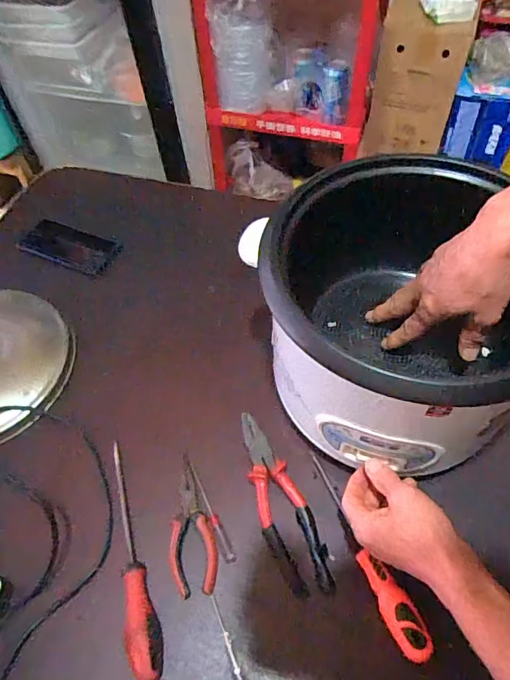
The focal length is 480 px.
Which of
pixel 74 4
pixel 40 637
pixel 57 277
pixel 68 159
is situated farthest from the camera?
pixel 68 159

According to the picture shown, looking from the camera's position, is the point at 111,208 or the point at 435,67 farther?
the point at 435,67

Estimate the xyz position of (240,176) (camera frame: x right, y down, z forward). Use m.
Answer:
(-0.047, -0.524, 1.526)

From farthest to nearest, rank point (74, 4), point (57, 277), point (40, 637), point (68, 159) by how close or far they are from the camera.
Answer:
point (68, 159), point (74, 4), point (57, 277), point (40, 637)

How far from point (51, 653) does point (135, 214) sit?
2.118 ft

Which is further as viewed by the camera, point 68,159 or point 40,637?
point 68,159

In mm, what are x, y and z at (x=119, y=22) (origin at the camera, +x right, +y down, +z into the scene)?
(-325, -760, 1140)

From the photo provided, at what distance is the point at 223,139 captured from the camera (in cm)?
143.0

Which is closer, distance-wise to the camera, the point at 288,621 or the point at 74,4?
the point at 288,621

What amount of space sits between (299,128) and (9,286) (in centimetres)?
94.7

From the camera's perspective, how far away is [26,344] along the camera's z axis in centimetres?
77.2

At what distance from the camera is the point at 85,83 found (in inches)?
50.44

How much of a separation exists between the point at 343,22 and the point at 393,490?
3.723 ft

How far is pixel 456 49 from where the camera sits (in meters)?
1.109

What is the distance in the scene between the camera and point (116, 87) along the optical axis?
128.1 centimetres

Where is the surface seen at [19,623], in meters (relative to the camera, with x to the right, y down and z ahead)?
(-0.243, 0.291, 0.490)

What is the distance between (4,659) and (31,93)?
1368 mm

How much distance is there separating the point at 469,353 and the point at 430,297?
3.04 inches

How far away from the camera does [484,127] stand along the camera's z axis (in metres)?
1.195

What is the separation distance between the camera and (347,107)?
1.281 metres

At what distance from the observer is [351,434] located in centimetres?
47.2

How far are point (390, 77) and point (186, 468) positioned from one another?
1.104 meters

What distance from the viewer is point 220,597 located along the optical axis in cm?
49.0
